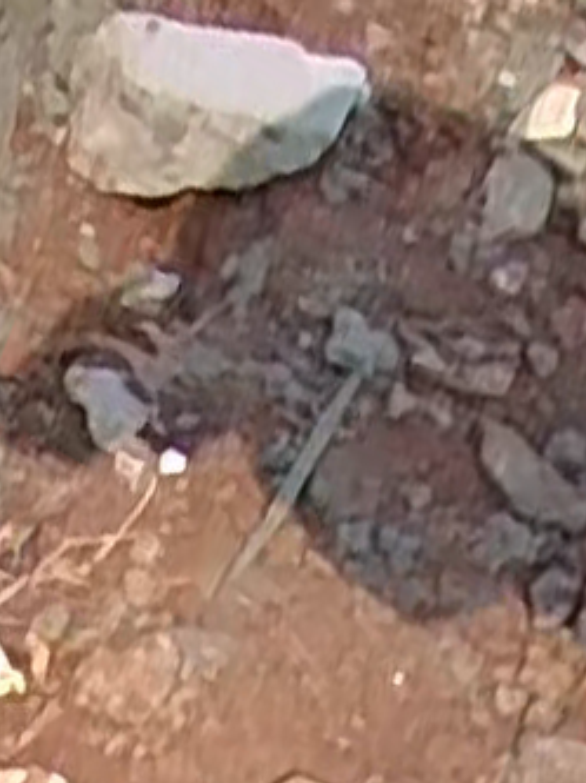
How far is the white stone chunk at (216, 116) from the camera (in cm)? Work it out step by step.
Edge pixels: (69, 78), (344, 127)
Physical size ~ 13.0 cm
Apparent size = sqrt((344 - 69)**2 + (127 - 78)**2) = 279 px
Focal length ~ 1670 px
Distance = focal length * physical size / apparent size = 1670 * 13.0 / 279 = 77.8 cm
